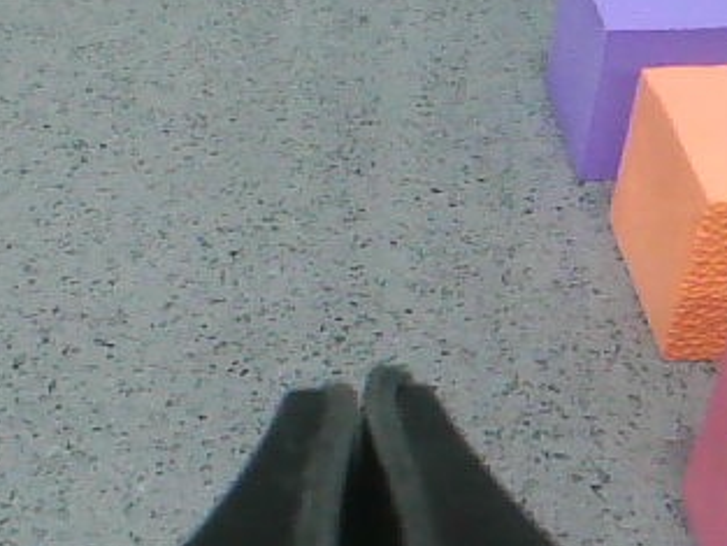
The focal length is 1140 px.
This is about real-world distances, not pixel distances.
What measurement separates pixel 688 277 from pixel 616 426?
4.4 cm

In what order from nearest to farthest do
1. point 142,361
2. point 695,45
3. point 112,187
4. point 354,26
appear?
point 142,361 → point 695,45 → point 112,187 → point 354,26

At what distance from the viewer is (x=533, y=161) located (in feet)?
1.296

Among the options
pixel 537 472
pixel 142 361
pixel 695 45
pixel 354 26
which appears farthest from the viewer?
pixel 354 26

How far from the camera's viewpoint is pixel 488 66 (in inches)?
17.27

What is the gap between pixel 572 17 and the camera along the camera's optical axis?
15.28 inches

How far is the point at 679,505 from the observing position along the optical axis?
0.292 metres

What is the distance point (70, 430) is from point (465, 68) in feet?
0.702

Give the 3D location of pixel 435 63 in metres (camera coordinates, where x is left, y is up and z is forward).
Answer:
(-0.028, 0.081, 0.439)

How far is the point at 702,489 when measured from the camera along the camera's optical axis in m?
0.277

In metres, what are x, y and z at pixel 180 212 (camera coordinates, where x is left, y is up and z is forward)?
(0.060, 0.020, 0.371)

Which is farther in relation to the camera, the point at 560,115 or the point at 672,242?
the point at 560,115

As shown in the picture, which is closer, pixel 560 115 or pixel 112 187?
pixel 112 187

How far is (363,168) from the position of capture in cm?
38.9

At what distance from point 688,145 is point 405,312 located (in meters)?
0.094

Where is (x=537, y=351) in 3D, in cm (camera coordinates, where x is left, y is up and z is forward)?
(-5.0, -2.2, 32.9)

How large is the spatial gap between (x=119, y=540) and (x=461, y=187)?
0.546 ft

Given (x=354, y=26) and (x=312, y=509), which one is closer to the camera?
(x=312, y=509)

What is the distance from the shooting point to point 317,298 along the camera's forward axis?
343 mm

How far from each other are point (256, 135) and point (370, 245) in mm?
71

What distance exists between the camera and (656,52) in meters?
0.354

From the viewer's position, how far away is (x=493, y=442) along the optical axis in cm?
30.4

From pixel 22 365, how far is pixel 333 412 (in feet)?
0.749
